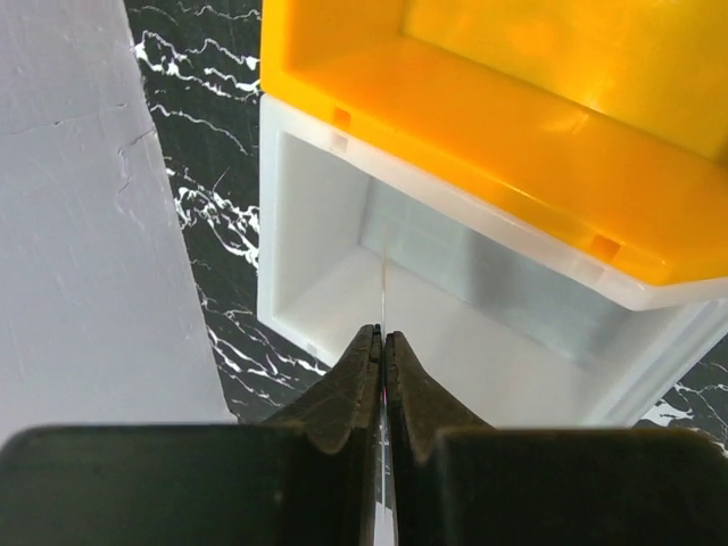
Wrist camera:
Comparing how far the white bin located at (429, 307) and pixel (251, 461) are from the camera, the farther is the white bin located at (429, 307).
The z-distance from the camera to pixel (57, 27) is 28.7 centimetres.
From where the picture was taken, pixel (267, 179) is about 19.5 centimetres away.
As the crow flies, pixel (267, 179) to the white bin located at (429, 307) is 11.3 centimetres.
The scene depth at pixel (612, 424) is 20.7 centimetres.
Pixel (267, 133) has a depth from the camera of 18.1 centimetres.
